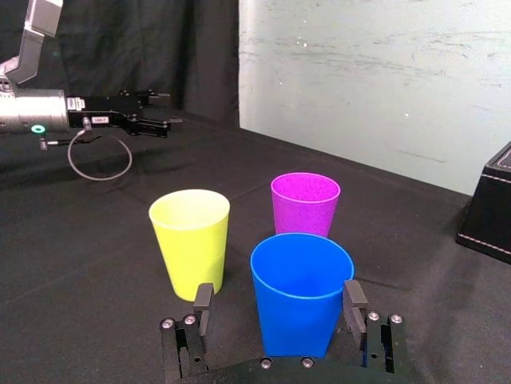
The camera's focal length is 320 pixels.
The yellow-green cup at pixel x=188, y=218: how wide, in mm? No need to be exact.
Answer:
53 mm.
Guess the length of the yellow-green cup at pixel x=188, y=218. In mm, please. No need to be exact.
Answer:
94 mm.
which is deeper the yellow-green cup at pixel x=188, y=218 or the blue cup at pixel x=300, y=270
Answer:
The yellow-green cup.
